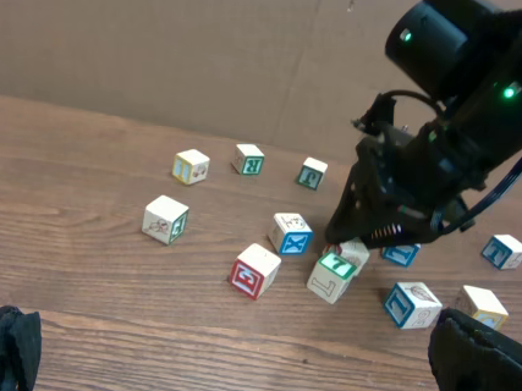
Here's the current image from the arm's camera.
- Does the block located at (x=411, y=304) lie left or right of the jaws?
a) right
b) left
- a
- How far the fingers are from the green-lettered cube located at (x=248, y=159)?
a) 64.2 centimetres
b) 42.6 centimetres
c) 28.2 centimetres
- b
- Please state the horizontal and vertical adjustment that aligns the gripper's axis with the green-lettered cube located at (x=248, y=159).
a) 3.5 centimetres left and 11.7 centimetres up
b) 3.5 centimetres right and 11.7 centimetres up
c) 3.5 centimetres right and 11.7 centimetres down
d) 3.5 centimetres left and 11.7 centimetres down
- c
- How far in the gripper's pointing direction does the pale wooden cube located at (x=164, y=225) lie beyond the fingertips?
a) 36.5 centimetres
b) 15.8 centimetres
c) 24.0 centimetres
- c
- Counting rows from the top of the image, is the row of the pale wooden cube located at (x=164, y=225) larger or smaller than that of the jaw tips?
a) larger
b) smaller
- b
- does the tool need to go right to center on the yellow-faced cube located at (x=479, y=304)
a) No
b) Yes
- b
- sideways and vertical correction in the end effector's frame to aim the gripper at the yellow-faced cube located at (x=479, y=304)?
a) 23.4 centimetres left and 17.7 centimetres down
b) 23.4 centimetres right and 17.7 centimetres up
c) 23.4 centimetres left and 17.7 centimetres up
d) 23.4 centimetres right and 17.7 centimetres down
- d
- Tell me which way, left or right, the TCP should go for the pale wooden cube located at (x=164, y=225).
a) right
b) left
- b
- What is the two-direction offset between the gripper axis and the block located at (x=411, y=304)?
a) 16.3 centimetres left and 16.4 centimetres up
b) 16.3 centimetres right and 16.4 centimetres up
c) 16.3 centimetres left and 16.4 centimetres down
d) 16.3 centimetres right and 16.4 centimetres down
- d
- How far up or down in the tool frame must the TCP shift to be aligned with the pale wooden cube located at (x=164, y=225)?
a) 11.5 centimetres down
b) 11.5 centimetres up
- a
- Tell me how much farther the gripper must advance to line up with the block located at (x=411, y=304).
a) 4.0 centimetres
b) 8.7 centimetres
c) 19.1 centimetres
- c
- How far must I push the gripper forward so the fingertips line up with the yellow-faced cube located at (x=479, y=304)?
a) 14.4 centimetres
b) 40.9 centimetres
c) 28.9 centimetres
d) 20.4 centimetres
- d
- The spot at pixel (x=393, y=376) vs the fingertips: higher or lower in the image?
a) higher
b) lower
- b
